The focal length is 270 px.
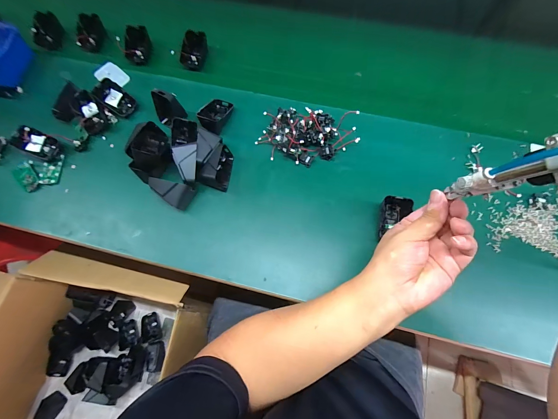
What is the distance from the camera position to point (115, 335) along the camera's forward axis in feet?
2.279

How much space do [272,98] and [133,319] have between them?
0.634 metres

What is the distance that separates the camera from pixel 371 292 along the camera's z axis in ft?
0.947

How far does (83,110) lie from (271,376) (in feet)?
1.732

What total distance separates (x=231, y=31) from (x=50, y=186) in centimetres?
46.5

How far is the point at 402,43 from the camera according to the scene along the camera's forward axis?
1.721 ft

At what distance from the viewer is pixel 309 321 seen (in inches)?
12.21

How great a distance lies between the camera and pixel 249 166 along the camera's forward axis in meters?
0.470

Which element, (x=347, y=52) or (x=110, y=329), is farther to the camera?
(x=110, y=329)

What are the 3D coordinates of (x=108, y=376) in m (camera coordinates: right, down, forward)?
(-0.380, 0.372, 0.602)

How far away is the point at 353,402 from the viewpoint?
13.00 inches

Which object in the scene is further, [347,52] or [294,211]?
[347,52]

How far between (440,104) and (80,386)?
0.984 m

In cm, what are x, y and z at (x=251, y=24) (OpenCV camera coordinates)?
(-6.1, -41.0, 59.9)

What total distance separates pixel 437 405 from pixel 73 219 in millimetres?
1228

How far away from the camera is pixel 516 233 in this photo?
0.415 metres

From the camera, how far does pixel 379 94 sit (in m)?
0.537

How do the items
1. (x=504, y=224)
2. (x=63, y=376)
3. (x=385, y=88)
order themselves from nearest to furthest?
(x=504, y=224) < (x=385, y=88) < (x=63, y=376)

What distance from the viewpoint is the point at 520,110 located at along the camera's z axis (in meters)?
0.472

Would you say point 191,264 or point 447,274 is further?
point 191,264

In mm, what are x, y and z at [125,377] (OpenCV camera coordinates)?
(-347, 378, 610)

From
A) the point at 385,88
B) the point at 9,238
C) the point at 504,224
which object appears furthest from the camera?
the point at 9,238

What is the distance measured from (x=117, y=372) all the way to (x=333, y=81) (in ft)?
2.592
